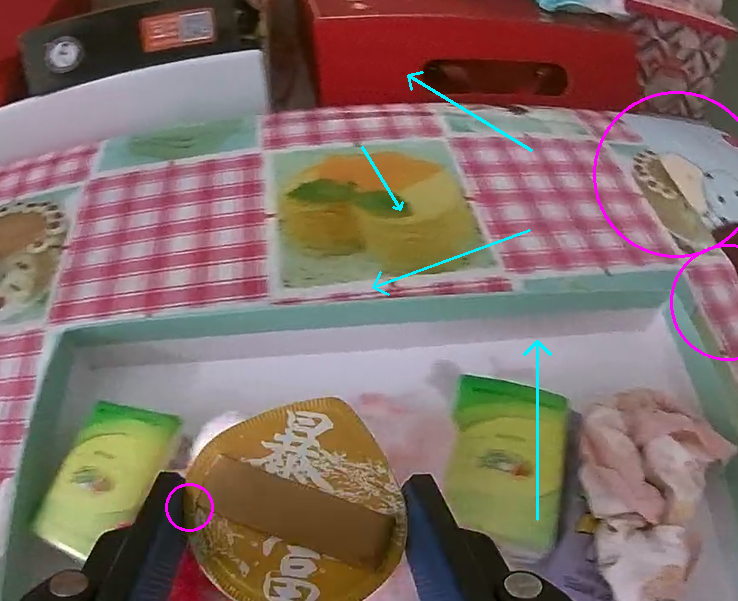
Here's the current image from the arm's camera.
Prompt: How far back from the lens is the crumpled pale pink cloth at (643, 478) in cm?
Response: 15.5 cm.

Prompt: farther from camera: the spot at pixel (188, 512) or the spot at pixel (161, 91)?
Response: The spot at pixel (161, 91).

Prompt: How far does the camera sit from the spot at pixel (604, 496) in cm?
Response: 15.9 cm.

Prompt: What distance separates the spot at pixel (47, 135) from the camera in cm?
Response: 36.6 cm.

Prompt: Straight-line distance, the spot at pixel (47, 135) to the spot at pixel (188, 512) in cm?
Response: 39.8 cm.

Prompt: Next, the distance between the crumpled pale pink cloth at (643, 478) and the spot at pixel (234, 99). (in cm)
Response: 37.8 cm.

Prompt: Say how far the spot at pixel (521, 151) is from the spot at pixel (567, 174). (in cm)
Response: 3.5 cm.

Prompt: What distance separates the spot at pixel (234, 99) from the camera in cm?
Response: 38.6 cm.

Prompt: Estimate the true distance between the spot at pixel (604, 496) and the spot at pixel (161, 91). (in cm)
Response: 39.8 cm.

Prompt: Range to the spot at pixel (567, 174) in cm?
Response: 32.4 cm.

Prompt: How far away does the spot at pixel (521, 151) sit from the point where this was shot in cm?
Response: 33.5 cm.

